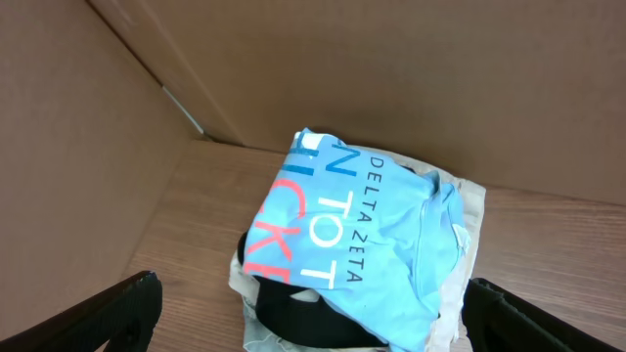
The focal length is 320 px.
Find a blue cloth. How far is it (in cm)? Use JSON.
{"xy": [353, 238], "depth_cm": 32.5}
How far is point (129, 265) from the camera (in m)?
0.518
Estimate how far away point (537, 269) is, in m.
0.440
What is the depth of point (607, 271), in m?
0.428
